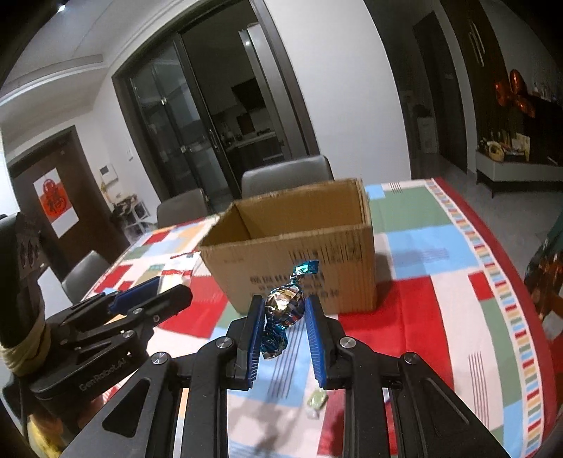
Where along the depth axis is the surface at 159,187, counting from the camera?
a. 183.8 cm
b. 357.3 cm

a

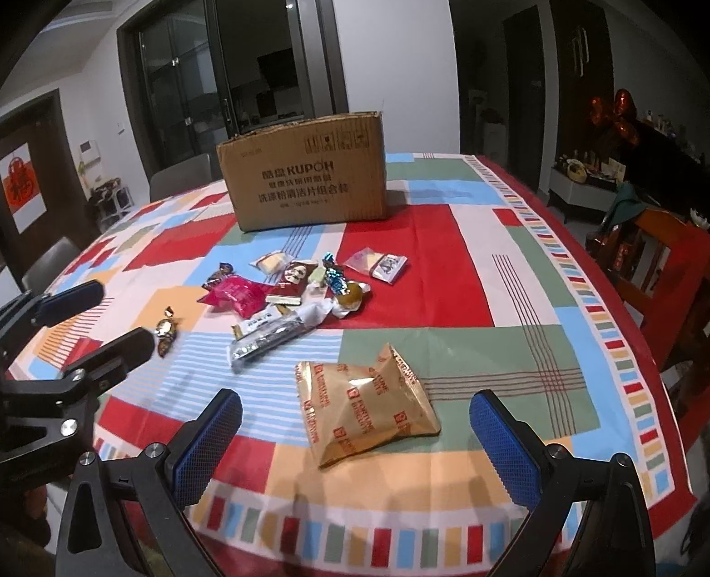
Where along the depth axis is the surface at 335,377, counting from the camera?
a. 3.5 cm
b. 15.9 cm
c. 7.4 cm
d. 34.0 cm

b

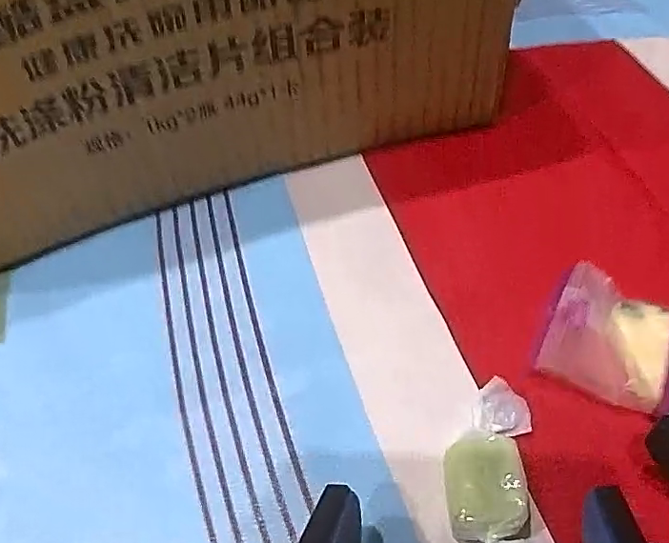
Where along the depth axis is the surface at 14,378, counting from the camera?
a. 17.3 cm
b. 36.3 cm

a

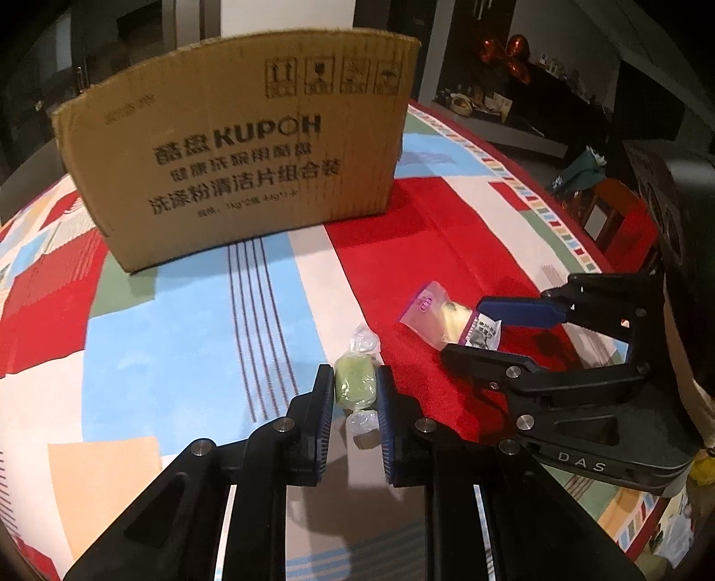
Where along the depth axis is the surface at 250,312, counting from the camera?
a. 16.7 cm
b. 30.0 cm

a

